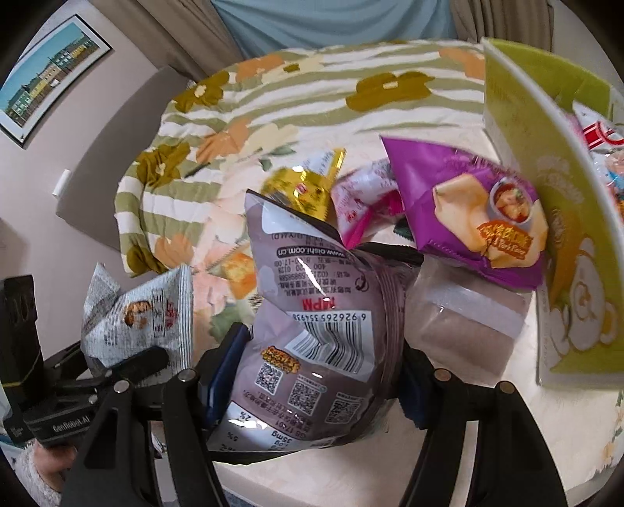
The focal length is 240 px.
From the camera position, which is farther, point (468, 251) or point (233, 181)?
point (233, 181)

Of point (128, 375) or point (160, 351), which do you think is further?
point (160, 351)

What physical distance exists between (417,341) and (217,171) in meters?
0.754

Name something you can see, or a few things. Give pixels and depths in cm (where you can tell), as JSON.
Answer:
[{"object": "purple chip bag", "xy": [480, 210], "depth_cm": 11.3}, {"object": "mauve snack bag", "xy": [316, 331], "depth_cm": 7.5}, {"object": "striped floral quilt", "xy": [312, 93], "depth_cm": 64.6}, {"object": "pink-and-white packet", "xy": [363, 199], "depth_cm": 18.4}, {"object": "yellow-green carton", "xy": [546, 163]}, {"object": "orange-and-cream packet", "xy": [234, 269], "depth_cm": 18.8}]

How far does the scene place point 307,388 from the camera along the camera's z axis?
6.8cm

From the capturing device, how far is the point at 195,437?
46 mm

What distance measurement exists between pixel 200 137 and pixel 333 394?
3.306 feet

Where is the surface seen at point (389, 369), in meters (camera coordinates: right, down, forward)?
(0.028, 0.038, 0.079)

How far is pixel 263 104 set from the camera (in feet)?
2.389

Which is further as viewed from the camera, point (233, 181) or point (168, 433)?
point (233, 181)

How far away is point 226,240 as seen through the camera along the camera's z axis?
28.7 cm

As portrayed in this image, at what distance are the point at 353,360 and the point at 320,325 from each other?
1.6cm

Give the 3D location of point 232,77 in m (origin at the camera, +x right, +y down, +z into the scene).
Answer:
(-0.378, -0.888, 0.811)

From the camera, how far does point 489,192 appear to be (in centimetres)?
10.7

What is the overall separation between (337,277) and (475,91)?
0.765 meters

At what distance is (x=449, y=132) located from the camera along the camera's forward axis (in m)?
0.230

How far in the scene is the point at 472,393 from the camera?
0.065 m

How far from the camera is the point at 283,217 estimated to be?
0.087 m
